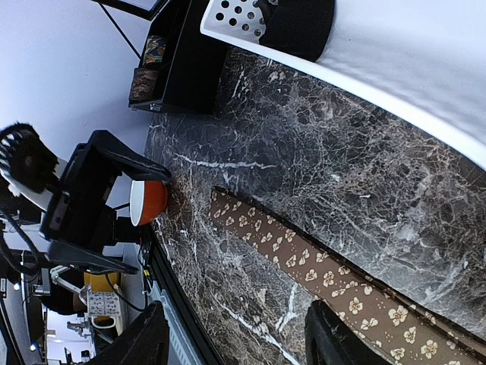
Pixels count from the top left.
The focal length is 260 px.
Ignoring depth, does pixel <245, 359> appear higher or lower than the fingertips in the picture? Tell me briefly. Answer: In the picture, pixel <245, 359> appears lower than the fingertips.
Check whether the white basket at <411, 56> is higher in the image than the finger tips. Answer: Yep.
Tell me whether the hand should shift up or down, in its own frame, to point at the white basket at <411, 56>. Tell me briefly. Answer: It's up in the gripper's frame.
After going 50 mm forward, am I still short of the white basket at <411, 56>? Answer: yep
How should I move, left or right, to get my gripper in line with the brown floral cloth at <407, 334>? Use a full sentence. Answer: Aligning the TCP with the brown floral cloth at <407, 334> requires a shift to the right.
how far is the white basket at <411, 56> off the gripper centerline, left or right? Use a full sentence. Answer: The left/right gap between the gripper fingers and the white basket at <411, 56> measures 117 mm to the right.
